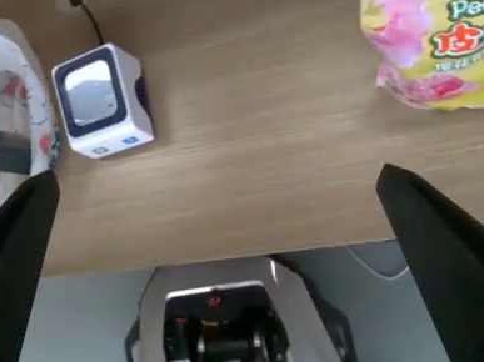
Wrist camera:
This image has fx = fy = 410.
The white box scanner has a width of 10.6 centimeters.
Seen from the camera, the package at pixel (467,34) lies at a depth of 27.9 centimeters.
In camera coordinates, the white box scanner has a depth of 48.3 centimeters.
The Euclidean distance from the white box scanner at pixel (100,86) to the package at pixel (467,34) measures 35.7 centimeters.
